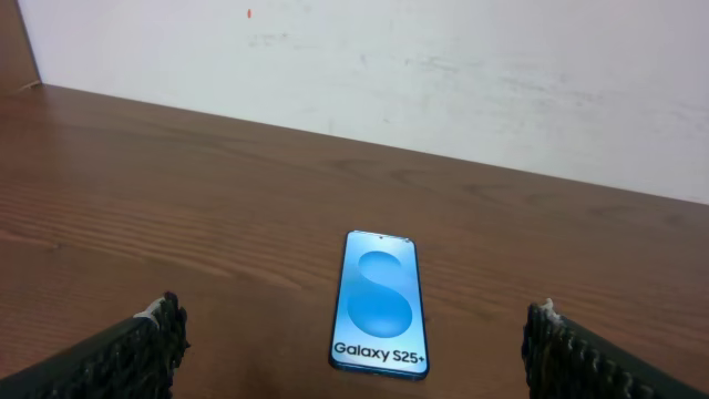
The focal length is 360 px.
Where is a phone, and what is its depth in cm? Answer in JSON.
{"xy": [378, 343], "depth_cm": 27.6}
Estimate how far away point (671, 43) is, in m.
0.51
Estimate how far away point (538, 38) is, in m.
0.52
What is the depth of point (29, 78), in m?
0.58
